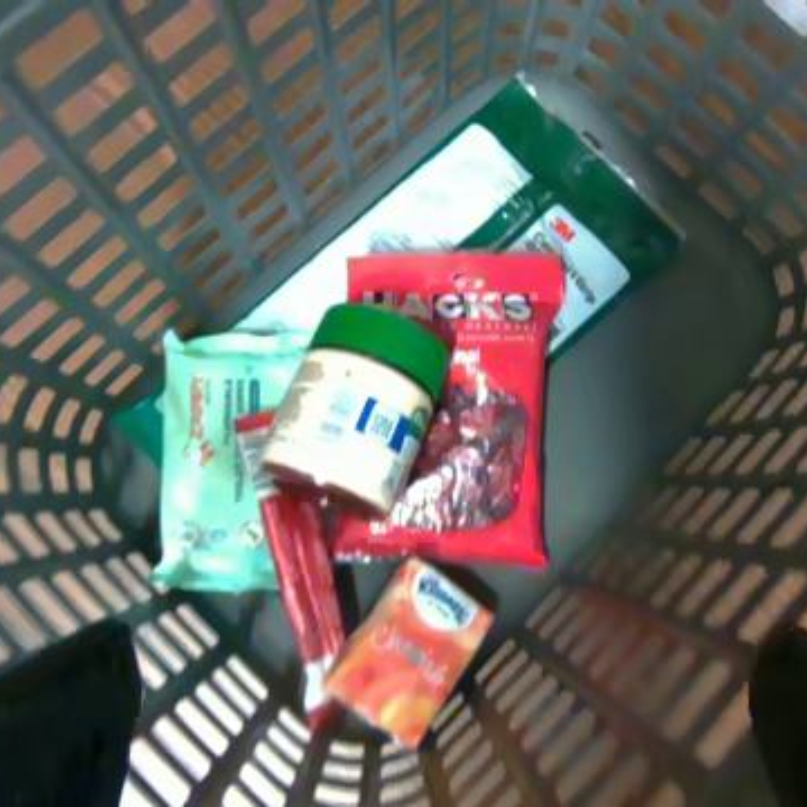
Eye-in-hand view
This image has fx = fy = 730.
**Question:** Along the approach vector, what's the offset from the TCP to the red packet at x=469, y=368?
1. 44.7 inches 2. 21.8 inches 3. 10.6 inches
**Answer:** 3

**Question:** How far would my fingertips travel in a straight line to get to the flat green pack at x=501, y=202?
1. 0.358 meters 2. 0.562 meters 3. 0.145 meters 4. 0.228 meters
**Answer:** 1

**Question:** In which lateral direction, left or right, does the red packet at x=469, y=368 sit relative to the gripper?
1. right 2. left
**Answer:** 1

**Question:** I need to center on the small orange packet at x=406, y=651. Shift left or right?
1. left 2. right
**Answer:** 1

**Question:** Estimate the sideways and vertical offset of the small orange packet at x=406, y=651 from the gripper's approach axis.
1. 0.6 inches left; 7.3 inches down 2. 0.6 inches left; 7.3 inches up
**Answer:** 1

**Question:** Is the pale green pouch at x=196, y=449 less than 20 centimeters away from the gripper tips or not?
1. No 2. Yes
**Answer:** 1

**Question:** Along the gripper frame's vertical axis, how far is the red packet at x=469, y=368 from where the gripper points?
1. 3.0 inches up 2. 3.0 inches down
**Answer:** 2

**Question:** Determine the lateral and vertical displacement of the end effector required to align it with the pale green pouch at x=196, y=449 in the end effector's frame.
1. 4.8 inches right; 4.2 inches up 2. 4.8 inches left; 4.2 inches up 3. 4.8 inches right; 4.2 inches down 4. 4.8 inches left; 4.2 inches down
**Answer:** 4

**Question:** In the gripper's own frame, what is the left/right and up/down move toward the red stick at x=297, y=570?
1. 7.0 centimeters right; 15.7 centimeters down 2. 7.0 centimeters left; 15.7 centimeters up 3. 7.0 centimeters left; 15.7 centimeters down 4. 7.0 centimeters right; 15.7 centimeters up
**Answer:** 3

